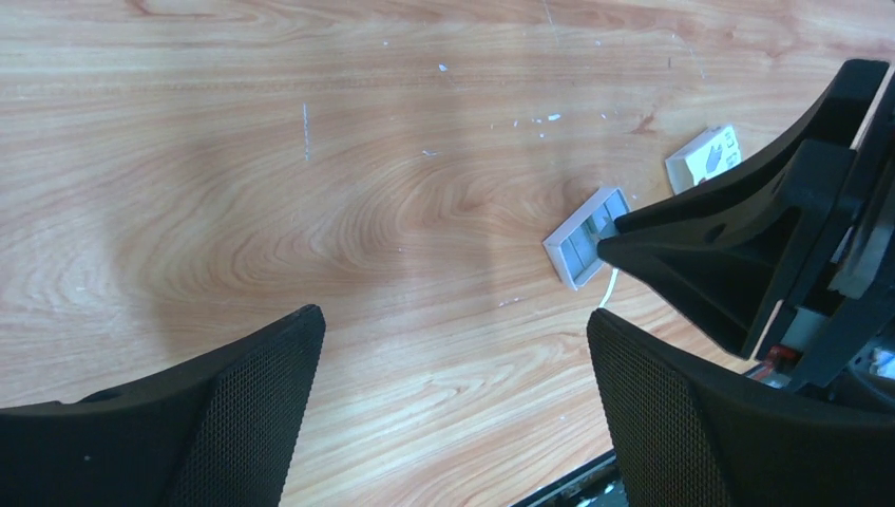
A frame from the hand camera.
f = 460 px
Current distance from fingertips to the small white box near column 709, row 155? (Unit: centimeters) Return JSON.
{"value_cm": 23.4}
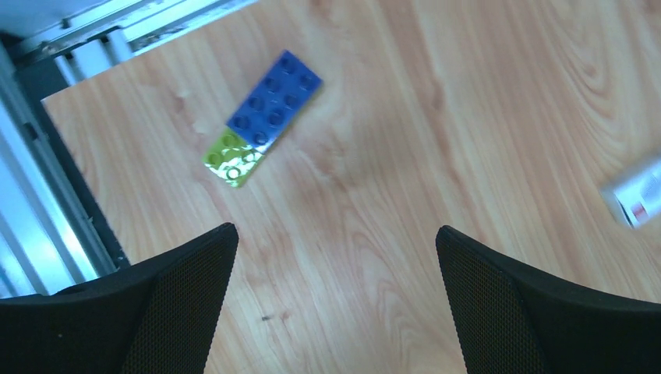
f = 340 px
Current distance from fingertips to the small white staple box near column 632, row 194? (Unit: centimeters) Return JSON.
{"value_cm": 23.2}
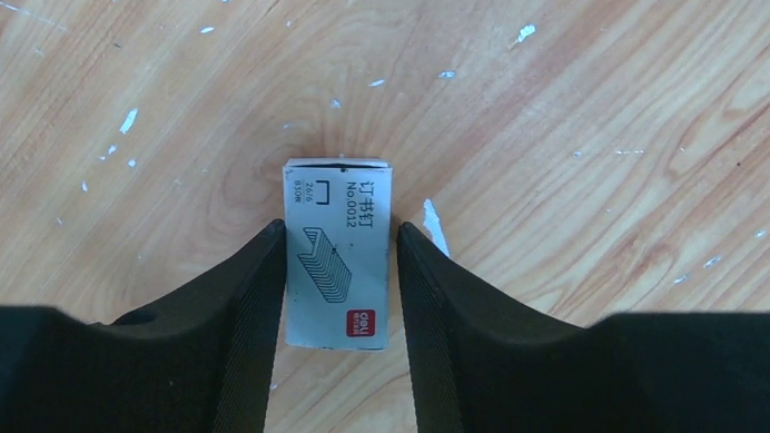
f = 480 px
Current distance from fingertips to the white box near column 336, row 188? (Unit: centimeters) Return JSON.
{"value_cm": 2.1}
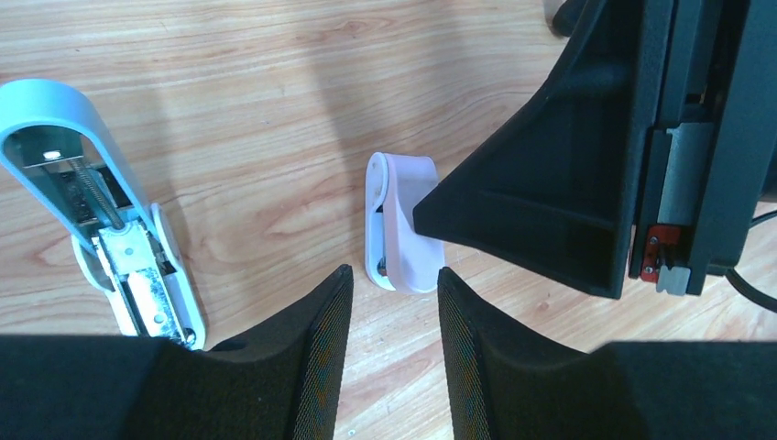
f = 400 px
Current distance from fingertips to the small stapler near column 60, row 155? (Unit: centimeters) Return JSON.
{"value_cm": 10.6}
